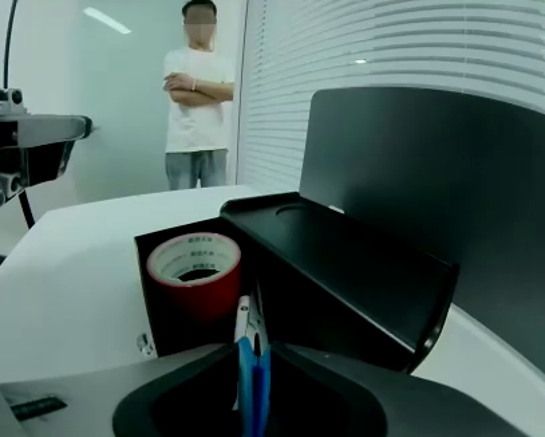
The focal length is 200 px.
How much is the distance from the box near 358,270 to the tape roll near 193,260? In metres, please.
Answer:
0.172 m
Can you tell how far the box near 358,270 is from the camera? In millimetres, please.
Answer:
157 mm
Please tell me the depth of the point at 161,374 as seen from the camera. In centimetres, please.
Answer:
5.7 cm
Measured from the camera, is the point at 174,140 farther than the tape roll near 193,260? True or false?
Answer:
True
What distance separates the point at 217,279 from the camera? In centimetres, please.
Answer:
15.2 cm
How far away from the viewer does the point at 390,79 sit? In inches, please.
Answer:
10.6 in
